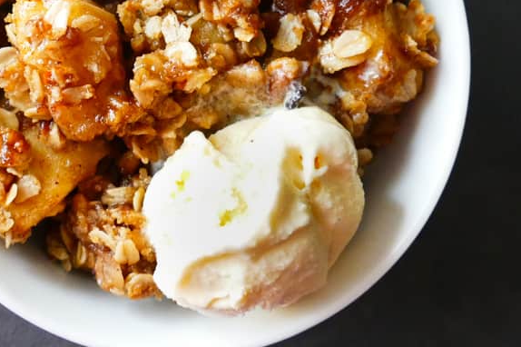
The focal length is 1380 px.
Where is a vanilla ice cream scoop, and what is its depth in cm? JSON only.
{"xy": [254, 212], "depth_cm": 32.2}
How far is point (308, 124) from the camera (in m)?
0.33
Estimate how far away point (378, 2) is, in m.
0.34
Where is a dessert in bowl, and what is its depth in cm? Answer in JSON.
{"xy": [333, 53], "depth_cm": 33.6}
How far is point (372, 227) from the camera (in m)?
0.35
